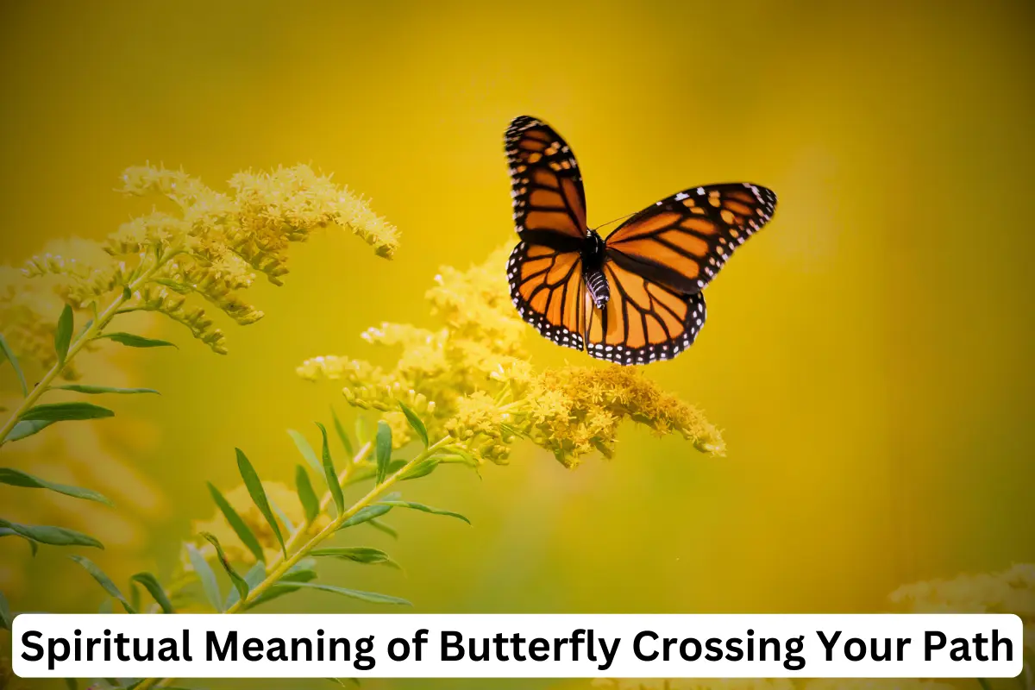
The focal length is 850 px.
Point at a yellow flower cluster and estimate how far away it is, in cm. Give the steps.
Position in the image: (503, 382)
Edges: (307, 360), (720, 437)
Size in pixels = √((720 − 307)² + (437 − 360)²) = 420 px
Actual size ≈ 11.0 cm
Distance from the camera = focal length × actual size ÷ size in pixels = 850 × 11.0 ÷ 420 = 22.3 cm
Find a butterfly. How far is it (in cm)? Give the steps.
Position in the image: (622, 266)
Edges: (514, 222), (709, 280)
Size in pixels = √((709 − 514)² + (280 − 222)²) = 203 px
Actual size ≈ 5.8 cm
Distance from the camera = focal length × actual size ÷ size in pixels = 850 × 5.8 ÷ 203 = 24.3 cm
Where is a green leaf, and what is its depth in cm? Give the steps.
Position in the image: (353, 592)
Edges: (274, 585), (412, 605)
Size in pixels = √((412 − 274)² + (605 − 585)²) = 139 px
Actual size ≈ 3.3 cm
Distance from the camera = focal length × actual size ÷ size in pixels = 850 × 3.3 ÷ 139 = 20.2 cm
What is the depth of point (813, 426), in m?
0.324
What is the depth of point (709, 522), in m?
0.318
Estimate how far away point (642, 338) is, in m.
0.246
